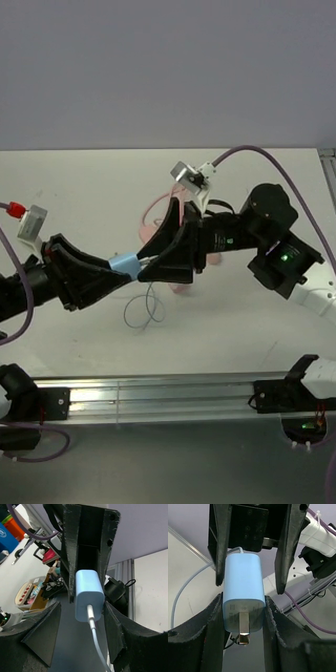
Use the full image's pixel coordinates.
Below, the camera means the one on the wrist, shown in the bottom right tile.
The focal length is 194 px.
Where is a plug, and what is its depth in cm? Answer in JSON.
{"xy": [242, 594], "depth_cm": 11.3}
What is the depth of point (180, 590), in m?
0.591
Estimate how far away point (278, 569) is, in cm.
17.7
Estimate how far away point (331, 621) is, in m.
0.996
